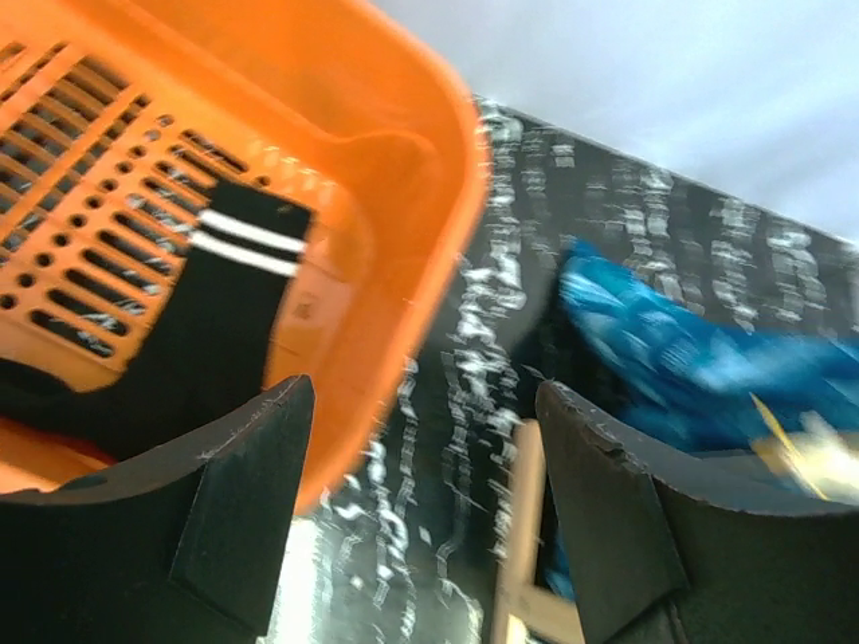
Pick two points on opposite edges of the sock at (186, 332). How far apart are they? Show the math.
Actual size ≈ 19.7 cm
Opposite edges: (66, 435), (308, 229)
Size in the image = √((308 - 66)² + (435 - 229)²) = 318 px
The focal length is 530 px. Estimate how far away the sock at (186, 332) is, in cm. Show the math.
Depth = focal length × actual size / size in the image = 530 × 19.7 / 318 = 32.8 cm
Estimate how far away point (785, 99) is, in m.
0.501
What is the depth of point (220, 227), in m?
0.361
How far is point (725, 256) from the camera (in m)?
0.620
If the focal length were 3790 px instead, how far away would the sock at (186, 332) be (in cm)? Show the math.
Depth = focal length × actual size / size in the image = 3790 × 19.7 / 318 = 234.8 cm
